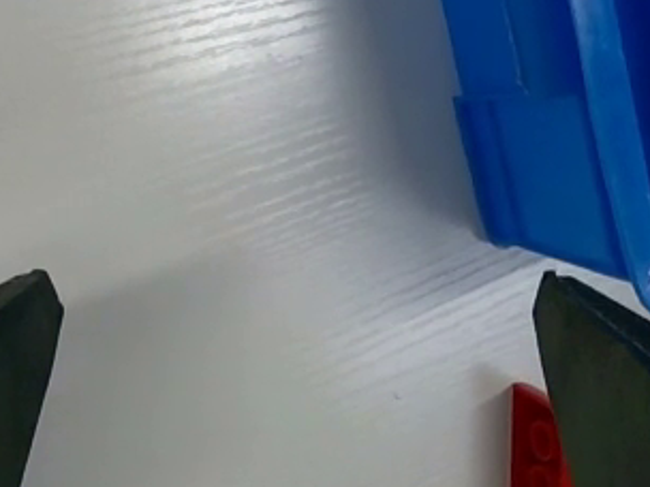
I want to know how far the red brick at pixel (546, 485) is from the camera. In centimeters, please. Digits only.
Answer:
28.4
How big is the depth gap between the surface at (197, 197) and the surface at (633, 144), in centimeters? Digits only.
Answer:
4.6
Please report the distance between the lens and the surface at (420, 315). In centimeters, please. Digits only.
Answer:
28.0
